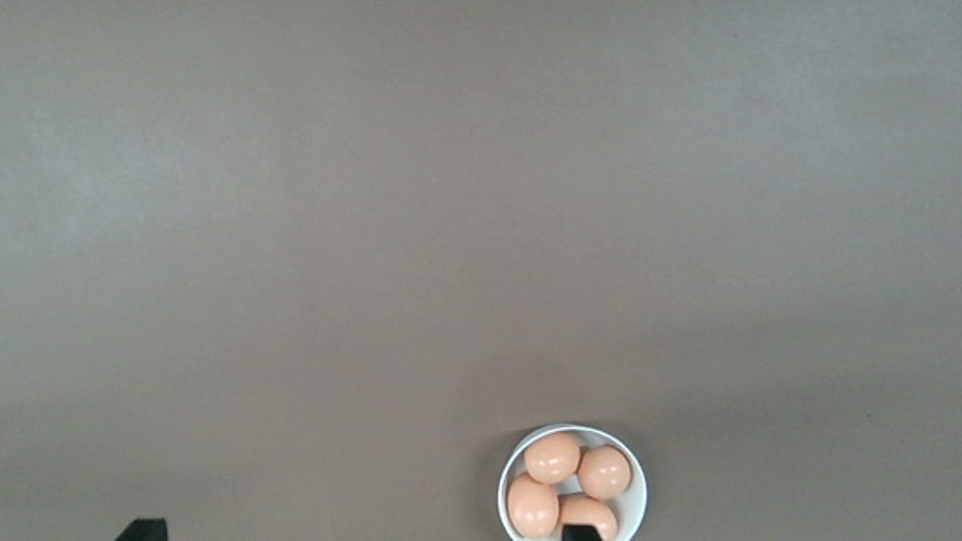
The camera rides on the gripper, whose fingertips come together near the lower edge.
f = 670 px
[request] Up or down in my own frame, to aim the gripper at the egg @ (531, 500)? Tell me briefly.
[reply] Move down.
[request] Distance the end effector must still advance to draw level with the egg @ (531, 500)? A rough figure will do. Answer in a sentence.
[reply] The approach depth from the fingertips to the egg @ (531, 500) is about 35 centimeters.
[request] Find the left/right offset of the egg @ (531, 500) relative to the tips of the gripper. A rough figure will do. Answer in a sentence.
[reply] For the fingers to line up with the egg @ (531, 500), the hand should shift 11 centimeters right.
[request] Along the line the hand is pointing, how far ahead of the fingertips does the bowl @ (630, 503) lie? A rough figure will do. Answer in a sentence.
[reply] Measured along the approach axis, the fingertips are short of the bowl @ (630, 503) by 36 centimeters.
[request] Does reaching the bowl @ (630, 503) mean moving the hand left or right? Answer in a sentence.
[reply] The side of the gripper that the bowl @ (630, 503) is on is the right.
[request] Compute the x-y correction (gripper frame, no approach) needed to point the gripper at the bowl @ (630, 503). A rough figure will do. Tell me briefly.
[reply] Move 19 centimeters right and 15 centimeters down.
